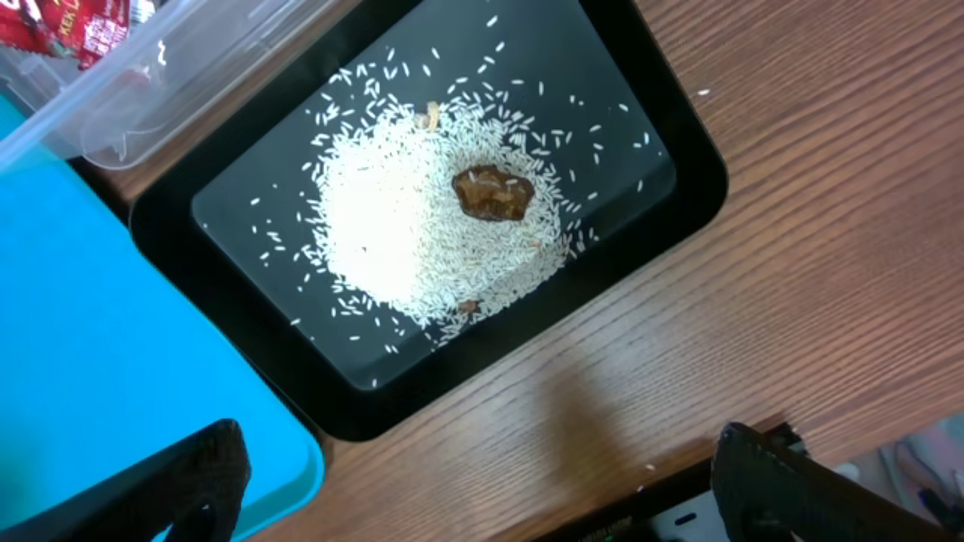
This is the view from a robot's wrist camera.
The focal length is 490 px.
**L/R offset to the black tray at <246, 298> from the tips? Answer in cm. A rough figure will do.**
Maybe 15 cm left.

**How far in the gripper's pointing direction does the black tray at <246, 298> lie beyond the fingertips? Answer in cm. A rough figure will do.**
Roughly 19 cm ahead of the tips.

